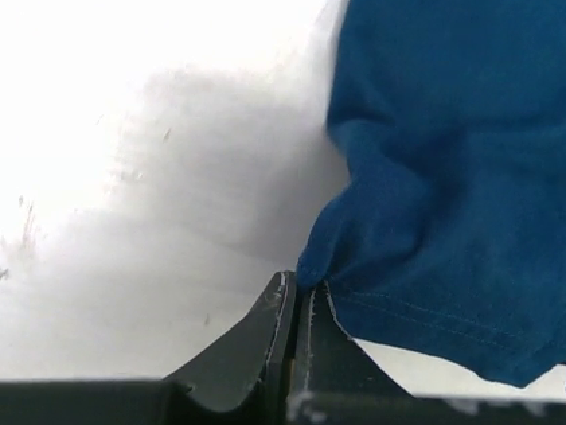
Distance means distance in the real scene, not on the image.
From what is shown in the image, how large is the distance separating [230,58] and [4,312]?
0.357ft

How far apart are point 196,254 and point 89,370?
5.6cm

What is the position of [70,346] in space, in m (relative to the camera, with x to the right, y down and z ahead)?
(-0.072, 0.045, 0.182)

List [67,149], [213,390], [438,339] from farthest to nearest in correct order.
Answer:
[438,339] > [67,149] > [213,390]

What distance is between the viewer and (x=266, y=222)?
181 mm

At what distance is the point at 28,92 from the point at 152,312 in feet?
0.26

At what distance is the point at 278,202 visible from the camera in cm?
18.0

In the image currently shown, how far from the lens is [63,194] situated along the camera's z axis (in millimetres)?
167

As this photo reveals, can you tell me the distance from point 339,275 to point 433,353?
5.9 cm

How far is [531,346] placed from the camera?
19.2 cm

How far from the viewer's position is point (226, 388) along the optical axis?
0.07 meters

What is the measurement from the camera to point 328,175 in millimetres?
180

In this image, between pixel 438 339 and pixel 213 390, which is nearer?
pixel 213 390

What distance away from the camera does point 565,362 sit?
0.679 feet

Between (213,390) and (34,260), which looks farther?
(34,260)

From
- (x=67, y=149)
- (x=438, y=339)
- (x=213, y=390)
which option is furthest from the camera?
(x=438, y=339)

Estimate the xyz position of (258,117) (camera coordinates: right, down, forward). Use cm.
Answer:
(-0.7, -3.0, 17.1)

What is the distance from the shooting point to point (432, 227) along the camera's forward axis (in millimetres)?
171

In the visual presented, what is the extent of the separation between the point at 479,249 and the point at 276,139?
0.254 feet

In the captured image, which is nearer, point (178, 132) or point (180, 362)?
point (178, 132)

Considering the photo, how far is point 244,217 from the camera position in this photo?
179 millimetres

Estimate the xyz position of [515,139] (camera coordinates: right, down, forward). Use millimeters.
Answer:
(82, -26, 181)

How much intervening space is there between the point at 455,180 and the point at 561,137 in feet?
0.15
